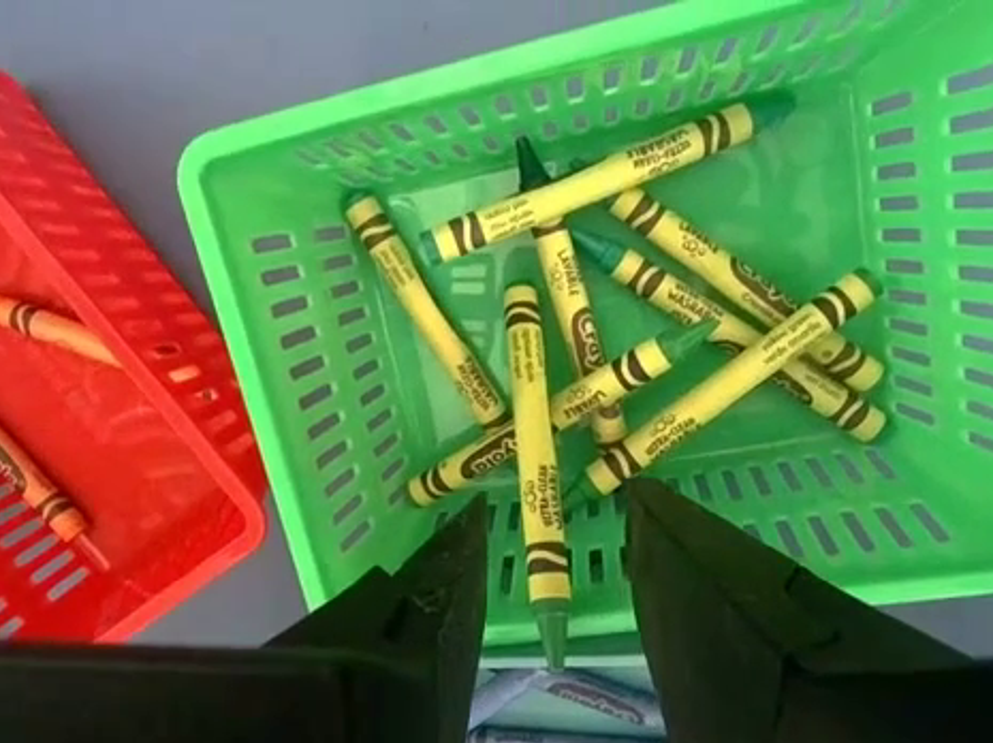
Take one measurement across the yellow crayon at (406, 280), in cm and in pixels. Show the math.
True span ≈ 7.0 cm
Opposite edges: (353, 195), (498, 426)
Apparent span = √((498 − 353)² + (426 − 195)²) = 273 px
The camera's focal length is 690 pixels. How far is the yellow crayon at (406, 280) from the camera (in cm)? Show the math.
Depth = focal length × true span / apparent span = 690 × 7.0 / 273 = 17.7 cm
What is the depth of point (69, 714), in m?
0.035
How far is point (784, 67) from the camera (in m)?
0.140
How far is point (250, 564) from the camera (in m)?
0.219
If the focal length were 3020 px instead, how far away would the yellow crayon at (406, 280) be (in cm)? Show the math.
Depth = focal length × true span / apparent span = 3020 × 7.0 / 273 = 77.4 cm
